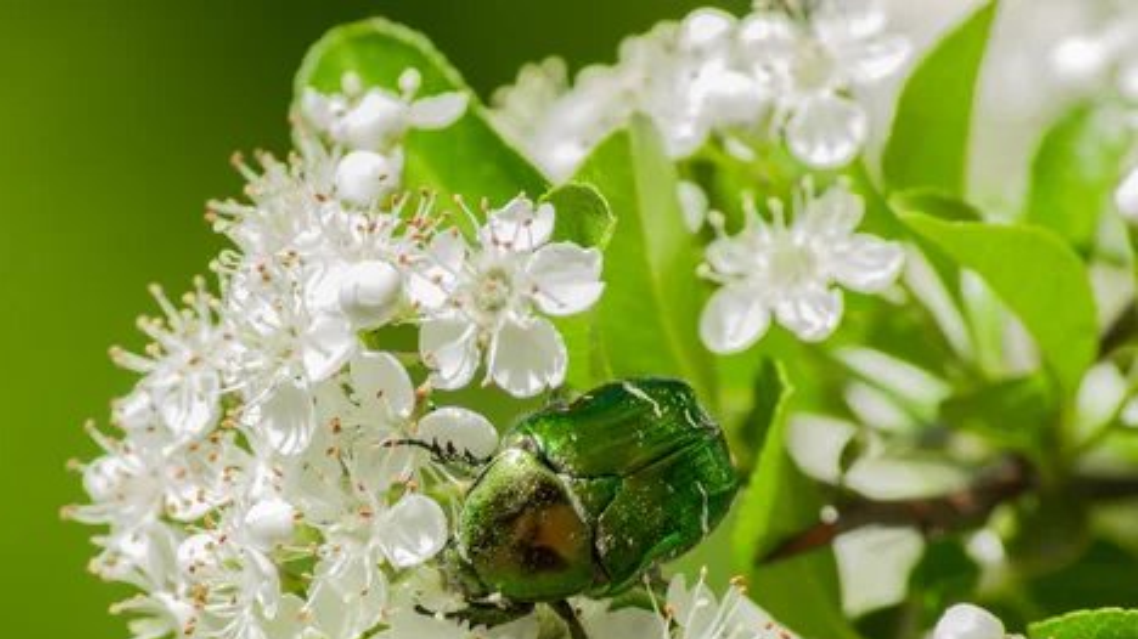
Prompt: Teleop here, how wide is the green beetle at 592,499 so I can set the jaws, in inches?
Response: About 0.4 inches across.

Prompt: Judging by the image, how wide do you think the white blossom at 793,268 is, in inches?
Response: Probably around 0.5 inches.

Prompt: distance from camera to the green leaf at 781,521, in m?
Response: Somewhere near 0.149 meters.

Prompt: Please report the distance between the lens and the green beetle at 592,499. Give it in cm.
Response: It's about 14.2 centimeters away.

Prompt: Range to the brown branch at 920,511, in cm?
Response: Somewhere near 16.2 centimeters.

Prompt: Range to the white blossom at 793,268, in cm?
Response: Roughly 15.2 centimeters.

